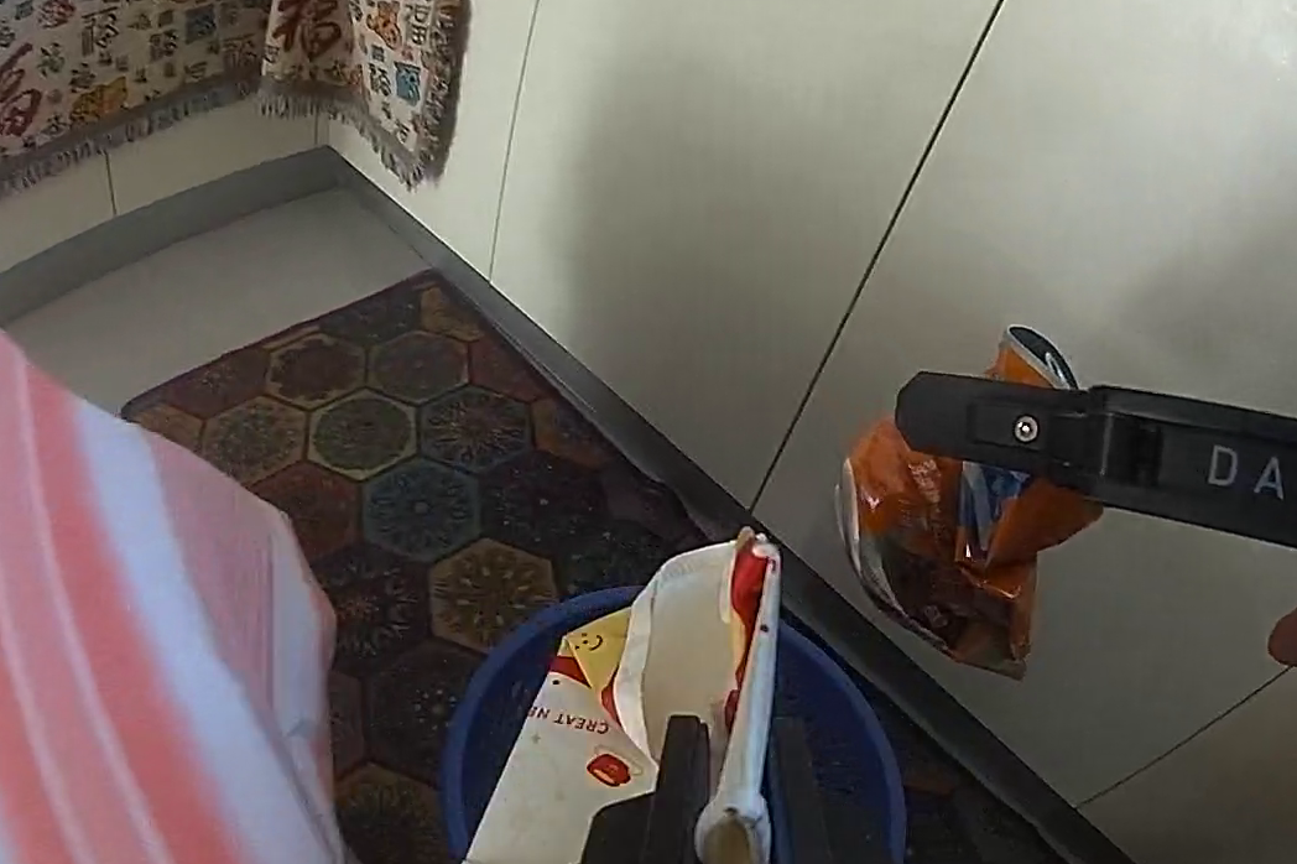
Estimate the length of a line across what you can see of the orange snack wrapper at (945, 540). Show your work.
True size ≈ 5.4 cm
Endpoints: (838, 488), (1034, 584)
Size in the image = √((1034 - 838)² + (584 - 488)²) = 218 px
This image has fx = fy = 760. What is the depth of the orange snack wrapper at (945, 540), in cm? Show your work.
Depth = focal length × true size / size in the image = 760 × 5.4 / 218 = 18.8 cm
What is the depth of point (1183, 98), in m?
0.309
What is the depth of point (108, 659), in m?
0.121
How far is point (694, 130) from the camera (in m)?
0.533
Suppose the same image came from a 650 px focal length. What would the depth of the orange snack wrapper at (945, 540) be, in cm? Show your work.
Depth = focal length × true size / size in the image = 650 × 5.4 / 218 = 16.1 cm
